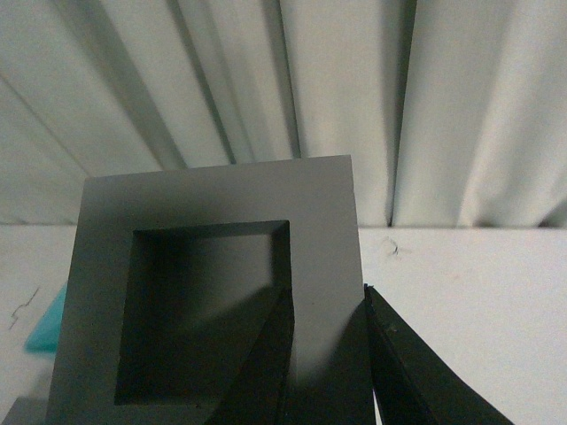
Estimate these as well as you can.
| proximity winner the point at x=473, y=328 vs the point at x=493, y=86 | point at x=493, y=86 |
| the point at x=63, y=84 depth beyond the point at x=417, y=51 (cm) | 9.9 |
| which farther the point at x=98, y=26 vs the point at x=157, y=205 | point at x=98, y=26 |
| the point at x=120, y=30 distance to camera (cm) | 32.4 |
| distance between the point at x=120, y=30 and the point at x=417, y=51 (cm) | 26.9 |
